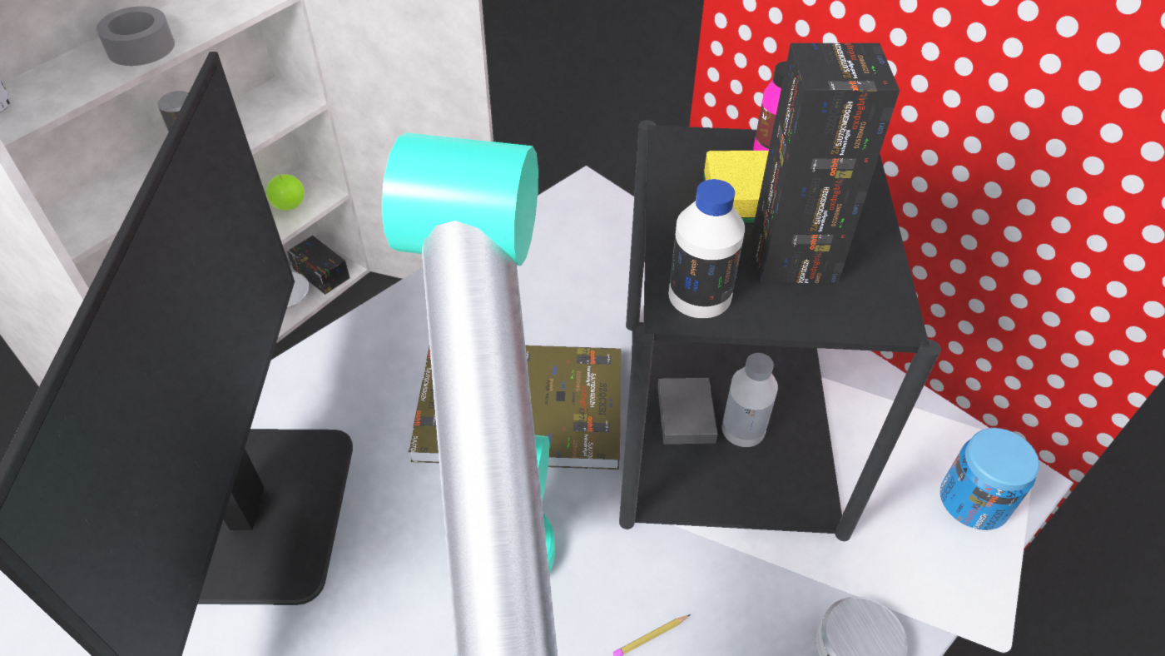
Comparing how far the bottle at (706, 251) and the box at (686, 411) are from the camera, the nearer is the bottle.
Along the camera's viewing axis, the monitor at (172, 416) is seven hundred seventy-three millimetres out.
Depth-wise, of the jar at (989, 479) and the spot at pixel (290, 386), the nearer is the jar at (989, 479).
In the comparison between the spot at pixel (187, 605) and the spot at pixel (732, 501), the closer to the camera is the spot at pixel (187, 605).
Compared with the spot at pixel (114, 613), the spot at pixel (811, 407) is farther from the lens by four hundred thirty-one millimetres.
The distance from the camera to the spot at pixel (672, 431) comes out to one thousand sixty millimetres.
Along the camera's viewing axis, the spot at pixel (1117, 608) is one thousand seven hundred millimetres out.
